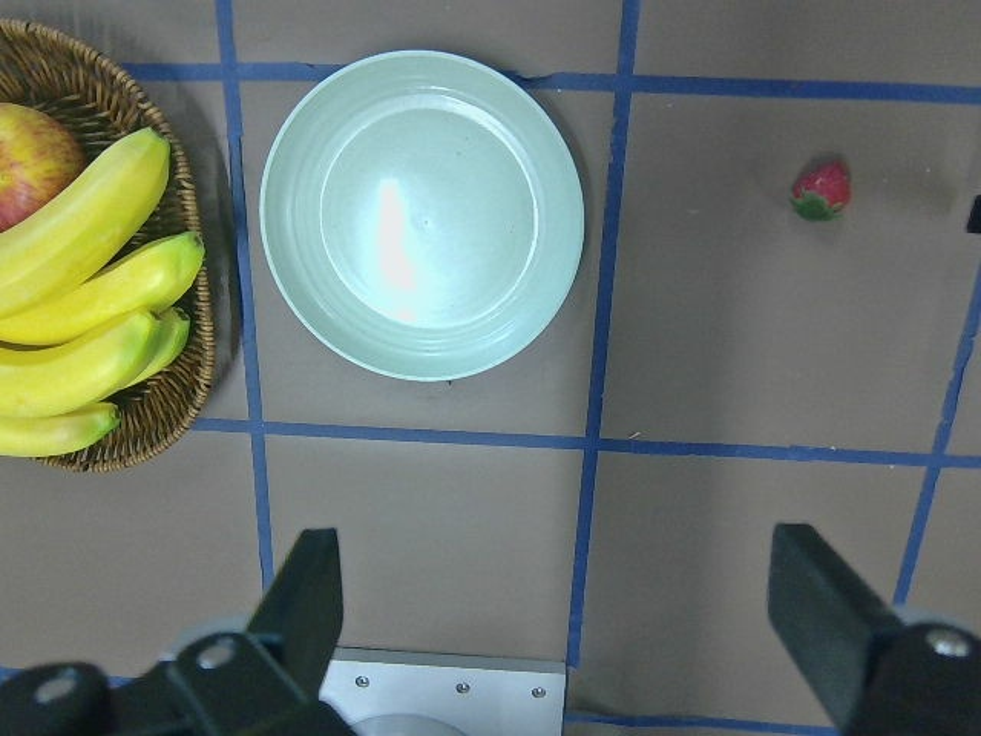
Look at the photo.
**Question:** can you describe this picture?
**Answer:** a gripper looks down on a grey surface marked with blue tape lines, with an empty pale green plate, a strawberry, and a basket holding bananas and an apple.

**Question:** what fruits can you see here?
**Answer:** bananas, an apple and a strawberry

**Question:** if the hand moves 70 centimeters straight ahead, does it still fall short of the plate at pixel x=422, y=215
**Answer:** no

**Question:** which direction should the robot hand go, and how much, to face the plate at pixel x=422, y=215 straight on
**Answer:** left by 6.9 centimeters, then up by 7.1 centimeters

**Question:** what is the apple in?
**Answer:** a wicker basket

